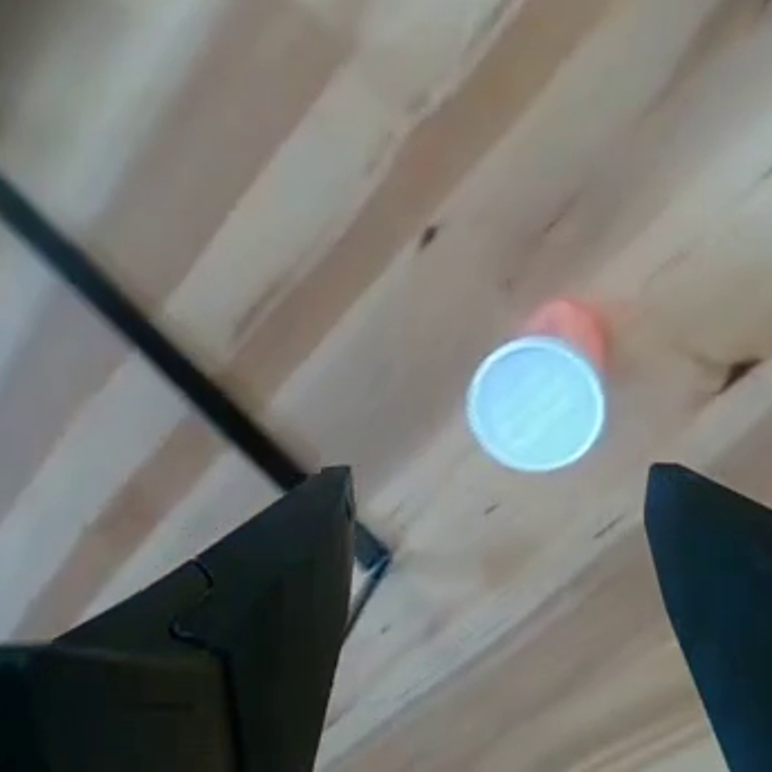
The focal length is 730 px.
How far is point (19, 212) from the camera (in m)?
0.233
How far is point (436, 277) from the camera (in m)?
0.205
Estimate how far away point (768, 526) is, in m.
0.083
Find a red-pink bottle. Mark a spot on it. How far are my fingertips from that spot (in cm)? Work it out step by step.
Where the fingertips would meet: at (513, 492), depth ≈ 10.9 cm
Red-pink bottle: at (539, 402), depth ≈ 14.4 cm
Forward = object depth − fingertip depth = 14.4 − 10.9 = 3.5 cm
Right of the fingertips ≈ 0.9 cm
Down from the fingertips ≈ -1.2 cm
Distance = √(forward² + right² + down²) = √(3.5² + 0.9² + (-1.2)²) = 3.8 cm
